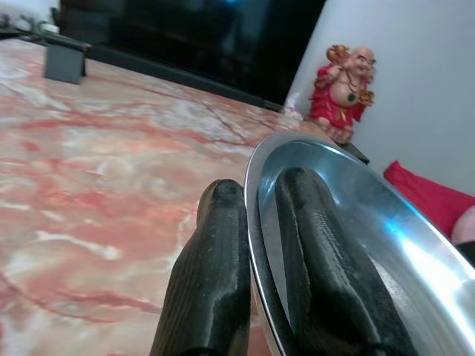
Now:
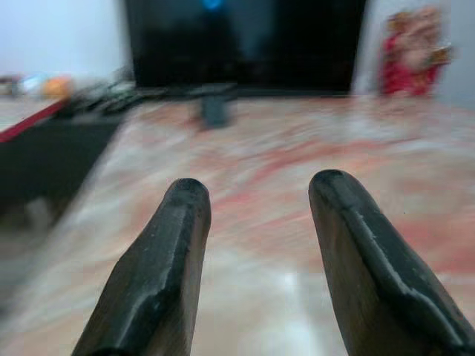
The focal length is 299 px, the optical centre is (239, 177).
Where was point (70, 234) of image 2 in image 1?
out of view
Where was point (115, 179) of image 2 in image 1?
out of view
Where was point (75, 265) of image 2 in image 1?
out of view
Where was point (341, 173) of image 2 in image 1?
on the gripper
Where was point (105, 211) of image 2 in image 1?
out of view
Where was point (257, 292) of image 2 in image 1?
out of view
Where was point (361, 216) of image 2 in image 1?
on the gripper
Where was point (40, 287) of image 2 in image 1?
out of view
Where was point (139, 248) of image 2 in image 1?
on the gripper
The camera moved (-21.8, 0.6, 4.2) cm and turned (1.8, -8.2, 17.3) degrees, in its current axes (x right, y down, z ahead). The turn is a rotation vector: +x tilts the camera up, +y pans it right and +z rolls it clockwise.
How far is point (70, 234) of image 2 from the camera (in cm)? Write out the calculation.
Same point in image 1: out of view, so can't triangulate
Depth ~ 33.8 cm
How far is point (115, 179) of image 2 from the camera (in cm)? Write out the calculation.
Same point in image 1: out of view, so can't triangulate
Depth ~ 46.4 cm
